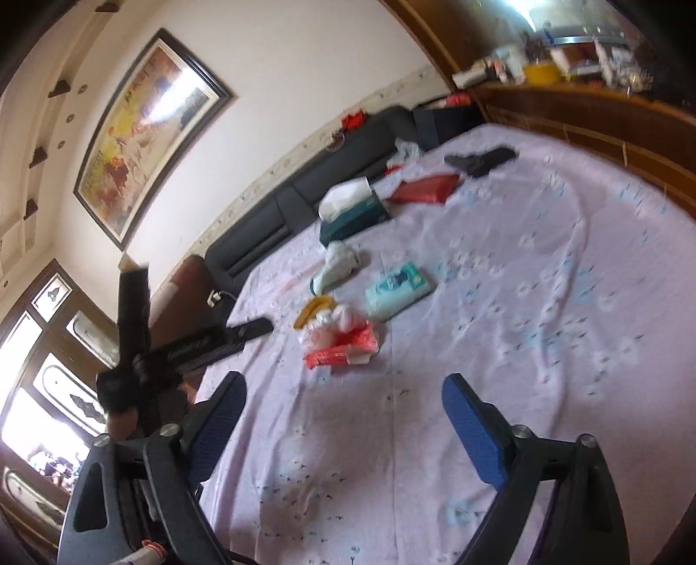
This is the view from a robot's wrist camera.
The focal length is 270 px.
(1) Please tell me the depth of point (136, 221) as seen from the camera.
a) 1.08 metres
b) 0.63 metres
c) 1.84 metres
d) 0.37 metres
Solution: c)
(2) How far back from the lens is point (331, 84)?
a) 1.25 metres
b) 2.25 metres
Solution: a)
(3) Let me know the depth of point (307, 197).
a) 12.24 metres
b) 1.51 metres
c) 6.10 metres
d) 3.04 metres
Solution: b)
(4) How far back from point (484, 379) is point (362, 177) along the optical axis?
a) 0.58 metres
b) 5.08 metres
c) 2.46 metres
d) 1.19 metres
Solution: d)
(5) Checking: how far is point (247, 117) from my camera right now?
a) 1.38 metres
b) 0.77 metres
Solution: a)
(6) What's the distance to point (491, 299) from the camera position?
a) 0.24 metres
b) 2.20 metres
c) 1.05 metres
d) 0.51 metres
Solution: a)
(7) Find the distance between point (484, 379) and point (307, 197).
a) 1.52 metres
b) 0.93 metres
Solution: a)
